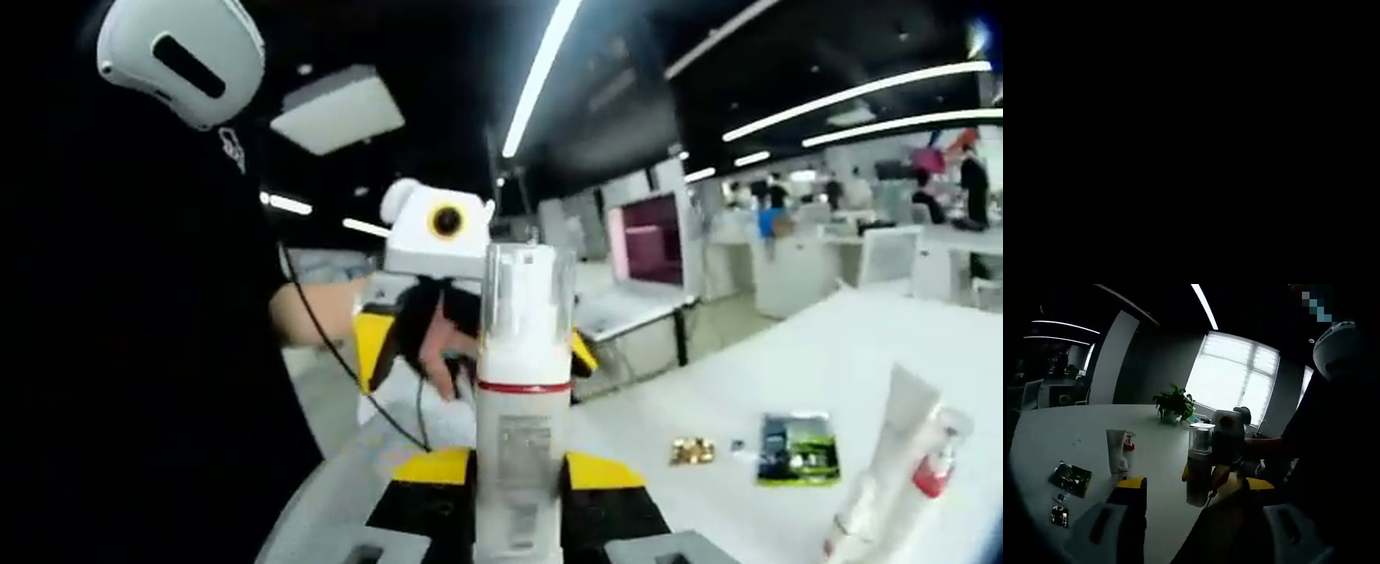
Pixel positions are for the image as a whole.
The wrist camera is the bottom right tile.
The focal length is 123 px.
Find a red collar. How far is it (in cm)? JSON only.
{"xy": [1128, 449], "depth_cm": 33.3}
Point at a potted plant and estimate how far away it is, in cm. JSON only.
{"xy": [1173, 403], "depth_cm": 110.5}
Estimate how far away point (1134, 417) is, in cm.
95.8
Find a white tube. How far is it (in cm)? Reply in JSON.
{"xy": [1116, 452], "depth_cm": 29.8}
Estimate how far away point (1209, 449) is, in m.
0.143
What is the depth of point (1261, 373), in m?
2.133
